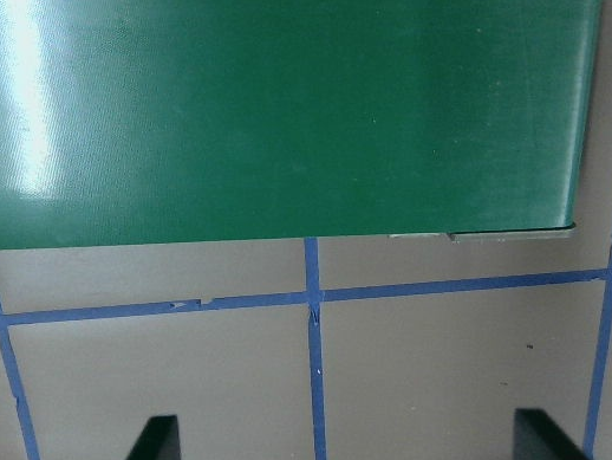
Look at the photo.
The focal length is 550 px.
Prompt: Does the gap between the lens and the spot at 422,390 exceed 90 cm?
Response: nope

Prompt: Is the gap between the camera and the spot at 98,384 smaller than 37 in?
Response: yep

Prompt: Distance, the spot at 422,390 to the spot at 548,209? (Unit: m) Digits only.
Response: 0.202

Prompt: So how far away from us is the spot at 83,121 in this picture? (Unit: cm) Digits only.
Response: 31.1

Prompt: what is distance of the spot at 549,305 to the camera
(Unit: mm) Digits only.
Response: 445

